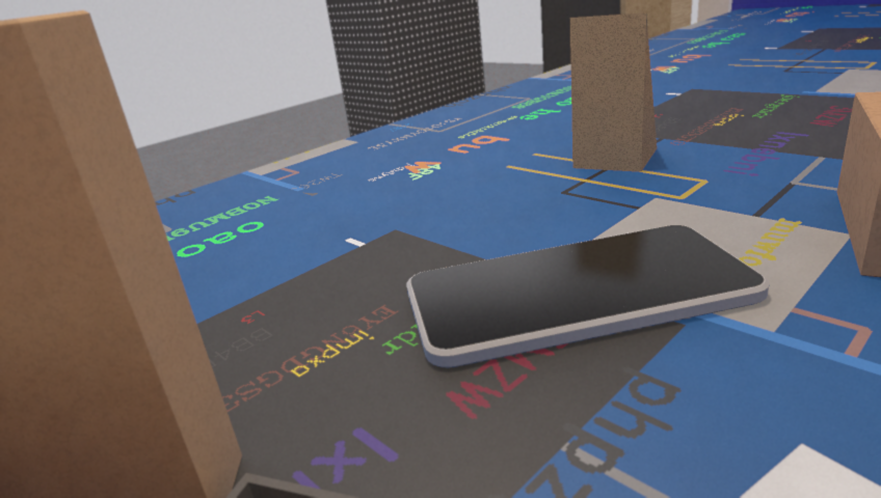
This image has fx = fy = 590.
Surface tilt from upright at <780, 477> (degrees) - 90 degrees
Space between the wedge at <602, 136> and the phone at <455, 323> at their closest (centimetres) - 10.2 centimetres
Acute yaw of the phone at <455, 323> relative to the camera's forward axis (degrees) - 82 degrees
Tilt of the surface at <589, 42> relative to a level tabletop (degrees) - 90 degrees
